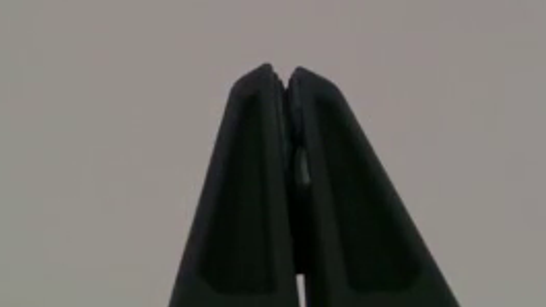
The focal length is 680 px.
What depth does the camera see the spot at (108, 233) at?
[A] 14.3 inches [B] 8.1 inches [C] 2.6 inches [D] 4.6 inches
[A] 14.3 inches
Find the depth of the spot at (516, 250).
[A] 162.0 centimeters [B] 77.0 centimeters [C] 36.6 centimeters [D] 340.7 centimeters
[C] 36.6 centimeters
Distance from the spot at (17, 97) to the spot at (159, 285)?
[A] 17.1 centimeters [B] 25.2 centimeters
[A] 17.1 centimeters
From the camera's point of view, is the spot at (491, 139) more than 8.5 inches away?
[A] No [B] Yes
[B] Yes
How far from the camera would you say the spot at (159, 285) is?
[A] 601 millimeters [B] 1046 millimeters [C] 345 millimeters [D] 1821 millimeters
[C] 345 millimeters
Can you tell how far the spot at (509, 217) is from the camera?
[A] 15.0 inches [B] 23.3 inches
[A] 15.0 inches
